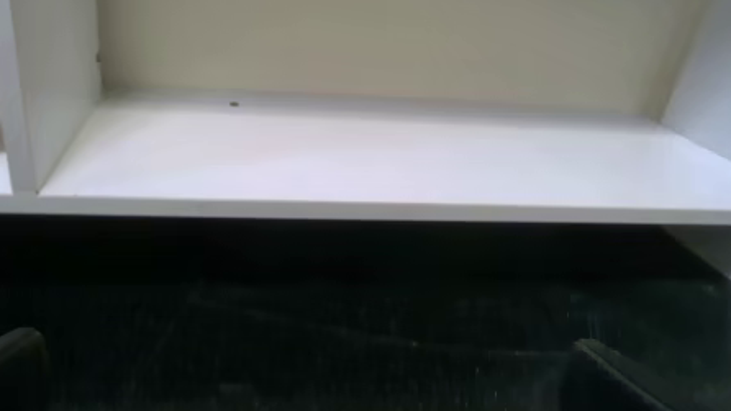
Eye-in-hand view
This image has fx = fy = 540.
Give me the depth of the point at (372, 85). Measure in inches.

19.6 inches

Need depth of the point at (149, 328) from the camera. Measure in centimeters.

33.8 centimeters

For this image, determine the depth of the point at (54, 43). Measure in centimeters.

30.1 centimeters

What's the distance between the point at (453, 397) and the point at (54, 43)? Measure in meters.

0.321 meters

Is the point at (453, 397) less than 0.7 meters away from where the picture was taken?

Yes

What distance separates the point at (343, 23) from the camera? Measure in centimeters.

46.4 centimeters

